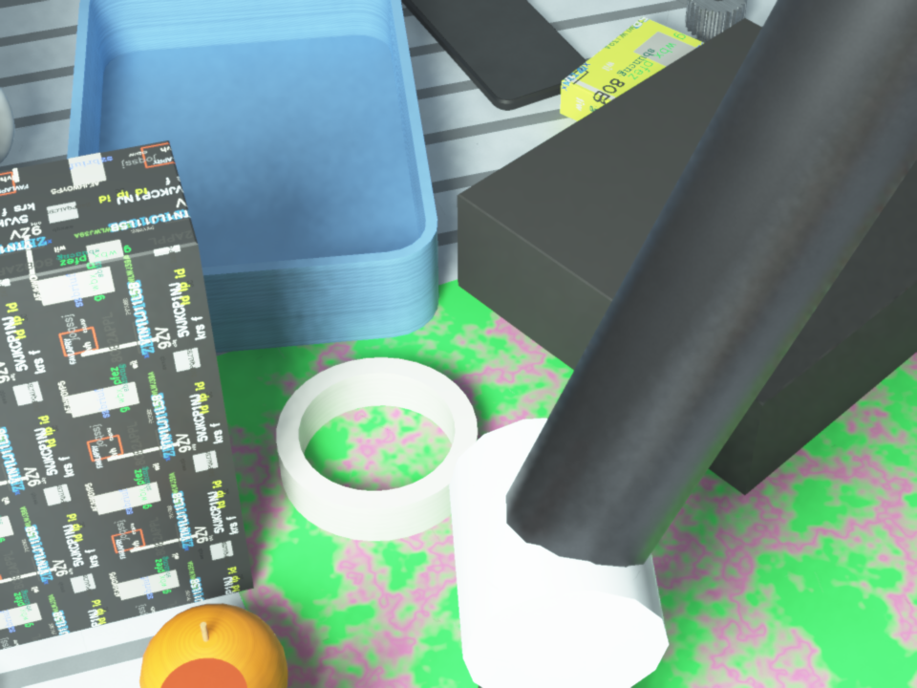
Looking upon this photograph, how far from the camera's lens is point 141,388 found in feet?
2.07

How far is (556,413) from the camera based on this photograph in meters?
0.49

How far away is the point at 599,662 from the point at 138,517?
9.63 inches

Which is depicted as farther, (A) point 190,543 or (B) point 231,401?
(B) point 231,401

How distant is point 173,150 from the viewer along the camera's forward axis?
0.96m

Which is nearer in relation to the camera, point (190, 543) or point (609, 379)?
point (609, 379)

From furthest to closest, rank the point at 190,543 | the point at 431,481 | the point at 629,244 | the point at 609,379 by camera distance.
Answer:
the point at 629,244, the point at 431,481, the point at 190,543, the point at 609,379

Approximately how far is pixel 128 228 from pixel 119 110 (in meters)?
0.42

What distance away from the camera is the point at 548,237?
810mm

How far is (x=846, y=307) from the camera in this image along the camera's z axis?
30.46 inches

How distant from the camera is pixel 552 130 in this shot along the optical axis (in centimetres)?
97.8

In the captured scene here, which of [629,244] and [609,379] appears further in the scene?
[629,244]

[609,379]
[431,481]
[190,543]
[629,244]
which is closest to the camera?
[609,379]

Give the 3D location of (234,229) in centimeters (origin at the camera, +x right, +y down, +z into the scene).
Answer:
(-12.7, -6.5, 91.1)

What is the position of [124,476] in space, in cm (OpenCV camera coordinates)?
(-13.8, 5.5, 66.2)

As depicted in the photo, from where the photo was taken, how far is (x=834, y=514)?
0.77 meters

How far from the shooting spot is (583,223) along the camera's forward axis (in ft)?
2.68

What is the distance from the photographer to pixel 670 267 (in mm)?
432

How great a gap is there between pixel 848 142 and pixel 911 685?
388 millimetres

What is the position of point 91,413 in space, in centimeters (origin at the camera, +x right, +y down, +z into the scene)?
(-14.5, 2.7, 63.1)

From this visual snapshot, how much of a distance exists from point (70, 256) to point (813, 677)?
1.210 ft

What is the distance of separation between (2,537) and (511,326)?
1.002 feet

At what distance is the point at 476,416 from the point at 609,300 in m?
0.09
